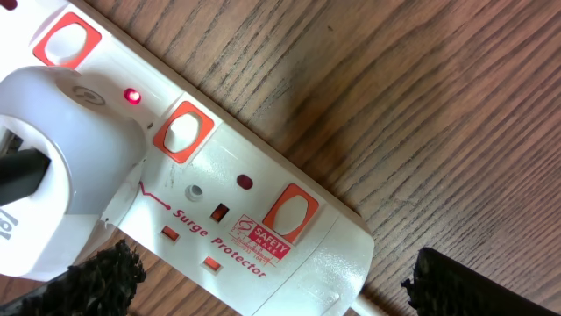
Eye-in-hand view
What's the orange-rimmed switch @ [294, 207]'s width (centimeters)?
1.6cm
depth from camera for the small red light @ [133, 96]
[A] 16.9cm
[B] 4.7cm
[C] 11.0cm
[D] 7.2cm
[C] 11.0cm
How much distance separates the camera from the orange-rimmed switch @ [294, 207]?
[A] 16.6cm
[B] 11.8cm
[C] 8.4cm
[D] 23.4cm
[B] 11.8cm
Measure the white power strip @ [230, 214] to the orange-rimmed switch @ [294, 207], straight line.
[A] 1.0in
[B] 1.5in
[A] 1.0in
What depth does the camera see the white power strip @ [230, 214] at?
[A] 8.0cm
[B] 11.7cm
[B] 11.7cm
